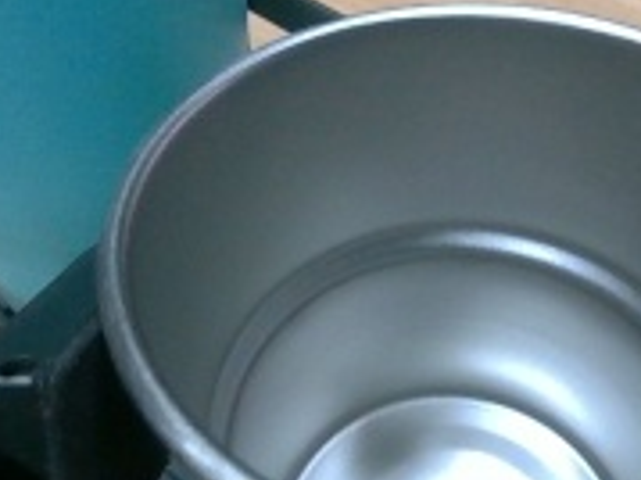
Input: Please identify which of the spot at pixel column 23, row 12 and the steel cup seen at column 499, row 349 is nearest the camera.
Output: The spot at pixel column 23, row 12.
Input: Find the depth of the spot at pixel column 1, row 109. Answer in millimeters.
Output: About 112 mm.
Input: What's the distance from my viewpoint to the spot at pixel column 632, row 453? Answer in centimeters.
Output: About 11.3 cm.
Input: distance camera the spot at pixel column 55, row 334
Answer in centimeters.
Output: About 7.2 cm.
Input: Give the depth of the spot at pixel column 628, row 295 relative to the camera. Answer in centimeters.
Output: About 11.0 cm.
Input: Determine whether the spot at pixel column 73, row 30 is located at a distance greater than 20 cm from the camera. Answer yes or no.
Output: No.
